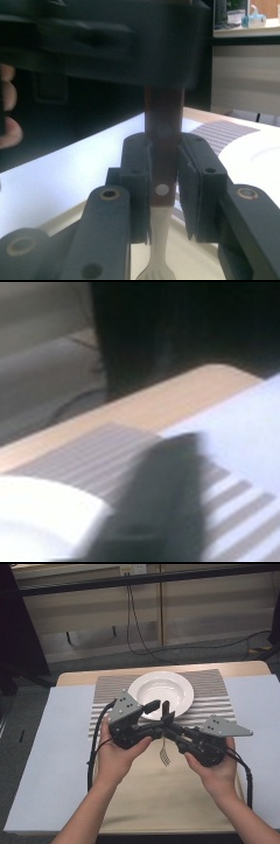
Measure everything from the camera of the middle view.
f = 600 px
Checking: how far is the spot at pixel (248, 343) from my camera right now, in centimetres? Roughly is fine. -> 123 cm
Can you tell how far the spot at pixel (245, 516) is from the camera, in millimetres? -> 410 mm
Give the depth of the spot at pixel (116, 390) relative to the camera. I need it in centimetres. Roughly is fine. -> 165 cm
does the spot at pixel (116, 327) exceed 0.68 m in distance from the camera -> Yes
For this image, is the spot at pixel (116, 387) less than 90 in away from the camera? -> Yes
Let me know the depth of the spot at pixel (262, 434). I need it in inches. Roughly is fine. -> 20 in
